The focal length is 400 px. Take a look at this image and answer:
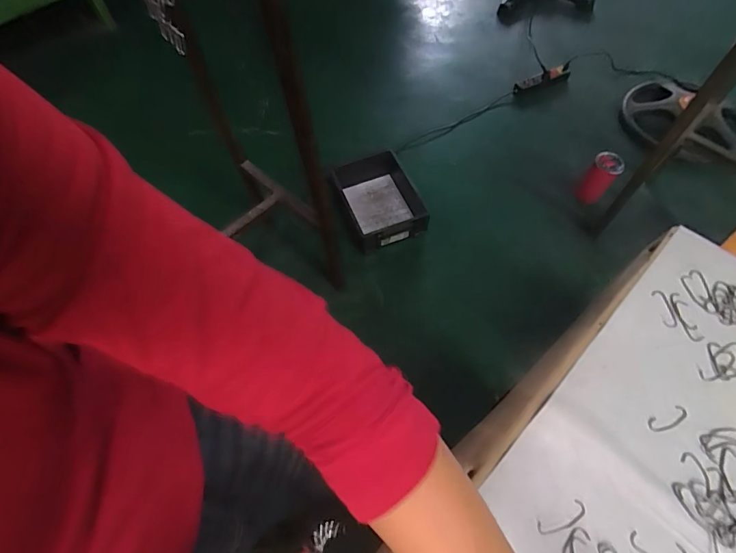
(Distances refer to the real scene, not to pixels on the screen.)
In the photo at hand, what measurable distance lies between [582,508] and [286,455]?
0.898 feet

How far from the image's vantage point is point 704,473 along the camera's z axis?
32.0 centimetres

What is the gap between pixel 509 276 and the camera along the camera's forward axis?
4.850 feet

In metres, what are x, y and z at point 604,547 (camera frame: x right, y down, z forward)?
(0.177, 0.204, 0.297)

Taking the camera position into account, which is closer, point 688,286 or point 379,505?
point 379,505

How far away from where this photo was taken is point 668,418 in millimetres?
342

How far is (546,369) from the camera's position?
1.246 ft

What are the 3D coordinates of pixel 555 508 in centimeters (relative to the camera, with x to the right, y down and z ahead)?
(14.8, 18.2, 31.1)

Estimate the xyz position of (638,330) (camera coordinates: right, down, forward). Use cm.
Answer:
(26.1, 5.2, 38.2)

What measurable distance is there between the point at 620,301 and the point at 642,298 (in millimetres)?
23

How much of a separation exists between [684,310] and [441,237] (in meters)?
1.11

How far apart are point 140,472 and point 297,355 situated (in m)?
0.19

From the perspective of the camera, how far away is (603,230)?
155.0 cm

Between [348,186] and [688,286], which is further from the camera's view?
[348,186]

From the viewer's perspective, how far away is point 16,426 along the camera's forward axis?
0.16 m

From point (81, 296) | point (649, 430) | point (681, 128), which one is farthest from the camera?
point (681, 128)

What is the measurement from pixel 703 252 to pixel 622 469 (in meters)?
0.26

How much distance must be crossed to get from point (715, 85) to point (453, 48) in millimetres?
1713

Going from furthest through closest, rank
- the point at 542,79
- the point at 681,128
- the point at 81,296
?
1. the point at 542,79
2. the point at 681,128
3. the point at 81,296

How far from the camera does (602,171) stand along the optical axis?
1486mm

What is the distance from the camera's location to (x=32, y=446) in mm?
173

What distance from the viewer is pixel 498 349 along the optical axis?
1327 mm

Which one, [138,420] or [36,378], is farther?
[138,420]
